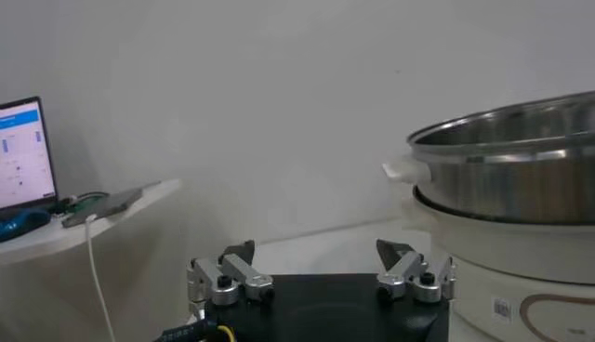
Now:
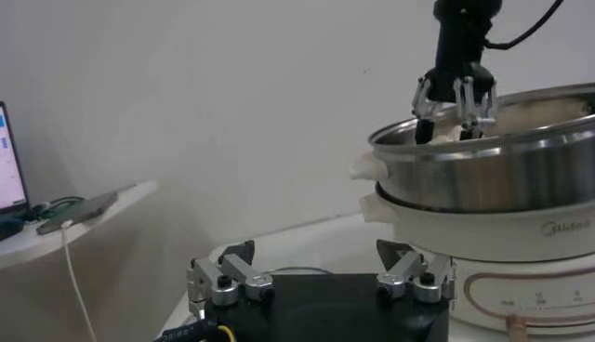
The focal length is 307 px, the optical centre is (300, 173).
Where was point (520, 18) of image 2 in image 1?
[574, 13]
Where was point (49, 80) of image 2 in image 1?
[82, 76]
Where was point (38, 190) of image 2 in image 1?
[67, 184]
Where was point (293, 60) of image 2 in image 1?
[323, 59]
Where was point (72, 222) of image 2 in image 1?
[96, 216]
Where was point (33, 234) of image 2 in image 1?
[59, 227]
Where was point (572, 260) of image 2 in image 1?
out of view
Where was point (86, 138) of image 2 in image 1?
[115, 134]
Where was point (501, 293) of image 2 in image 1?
[569, 319]
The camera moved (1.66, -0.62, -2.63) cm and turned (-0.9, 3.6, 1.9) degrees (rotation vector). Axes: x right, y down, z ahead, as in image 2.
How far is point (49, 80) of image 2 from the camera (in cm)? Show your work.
Match in image 1: (82, 76)
Lens distortion: small
Corrected for the turn = (82, 76) rotated by (0.9, -3.6, -1.9) degrees = (47, 74)
Parallax in y = 74 − 80 = -6 px, too small to triangulate
Depth ≈ 71.8 cm
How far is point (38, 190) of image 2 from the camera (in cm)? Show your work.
Match in image 1: (67, 184)
Lens distortion: small
Corrected for the turn = (67, 184) rotated by (0.9, -3.6, -1.9) degrees = (36, 188)
Parallax in x = 36 − 38 = -2 px, too small to triangulate
Depth ≈ 77.9 cm
